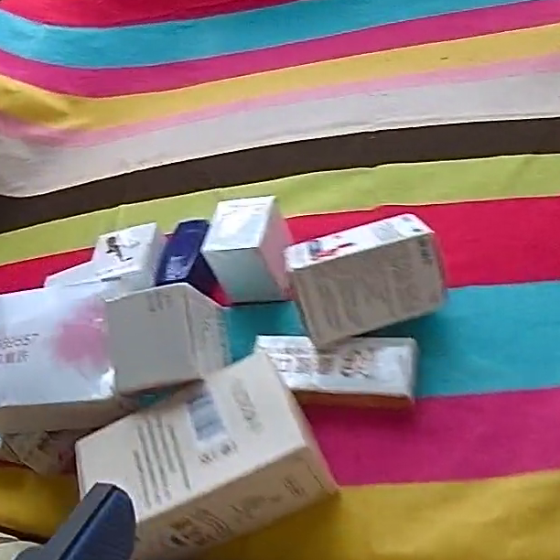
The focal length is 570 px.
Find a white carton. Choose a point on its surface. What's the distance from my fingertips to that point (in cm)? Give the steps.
Where the fingertips would meet: at (360, 486), depth ≈ 12.9 cm
White carton: at (247, 240), depth ≈ 27.8 cm
Forward = object depth − fingertip depth = 27.8 − 12.9 = 14.9 cm
Right of the fingertips ≈ -5.5 cm
Down from the fingertips ≈ -8.2 cm
Total distance = √(forward² + right² + down²) = √(14.9² + (-5.5)² + (-8.2)²) = 17.9 cm
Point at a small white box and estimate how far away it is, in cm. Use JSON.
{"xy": [221, 459], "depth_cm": 20.3}
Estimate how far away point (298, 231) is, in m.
0.341
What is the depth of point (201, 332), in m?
0.233
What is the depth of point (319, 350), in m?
0.265
